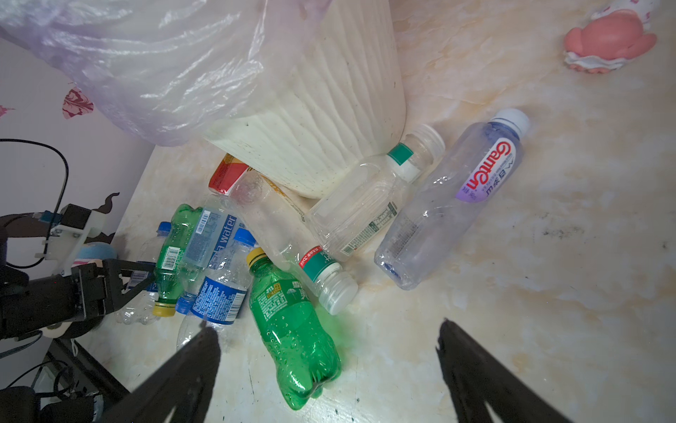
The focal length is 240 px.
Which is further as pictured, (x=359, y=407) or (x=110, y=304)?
(x=110, y=304)

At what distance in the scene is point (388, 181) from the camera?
25.0cm

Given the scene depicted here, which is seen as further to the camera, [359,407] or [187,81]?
[359,407]

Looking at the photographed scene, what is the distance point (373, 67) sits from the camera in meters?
0.207

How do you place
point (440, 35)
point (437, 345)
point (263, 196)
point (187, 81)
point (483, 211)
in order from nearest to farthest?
point (187, 81)
point (437, 345)
point (483, 211)
point (263, 196)
point (440, 35)

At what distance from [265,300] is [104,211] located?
2.201 ft

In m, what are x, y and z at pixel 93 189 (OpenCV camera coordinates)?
(-0.616, -0.034, 0.616)

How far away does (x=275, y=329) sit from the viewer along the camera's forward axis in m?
0.236

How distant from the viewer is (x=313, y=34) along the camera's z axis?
148 mm

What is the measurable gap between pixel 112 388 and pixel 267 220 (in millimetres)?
410

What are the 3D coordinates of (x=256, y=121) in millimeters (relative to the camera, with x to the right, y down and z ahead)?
(-57, -59, 185)

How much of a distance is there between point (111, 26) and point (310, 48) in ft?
0.331

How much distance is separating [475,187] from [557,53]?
7.66 inches

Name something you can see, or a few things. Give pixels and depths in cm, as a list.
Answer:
- green bottle (292, 330): 23.5 cm

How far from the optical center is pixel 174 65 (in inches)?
5.01

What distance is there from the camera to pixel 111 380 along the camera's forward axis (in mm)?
411

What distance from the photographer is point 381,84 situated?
22.9cm

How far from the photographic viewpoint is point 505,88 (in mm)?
273
